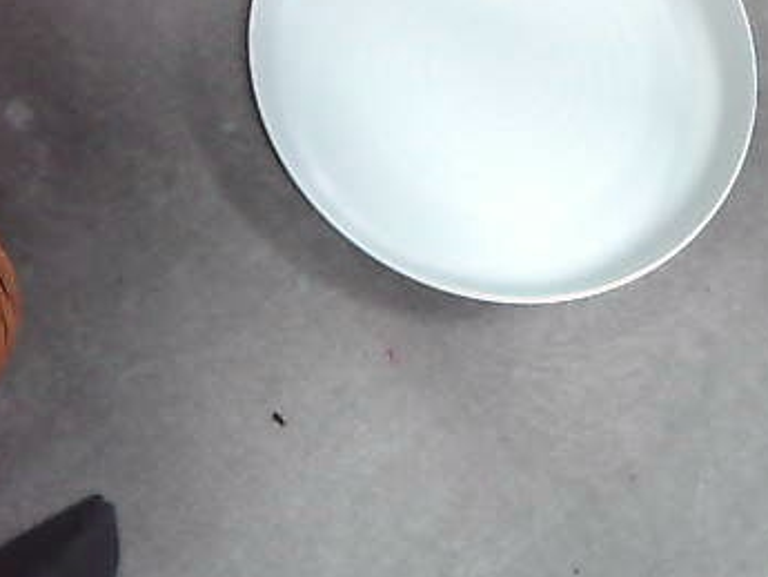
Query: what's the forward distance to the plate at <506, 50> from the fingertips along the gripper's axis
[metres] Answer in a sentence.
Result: In the gripper's forward direction, the gap from the tips to the plate at <506, 50> measures 0.284 m.
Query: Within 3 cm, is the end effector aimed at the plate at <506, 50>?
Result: Yes
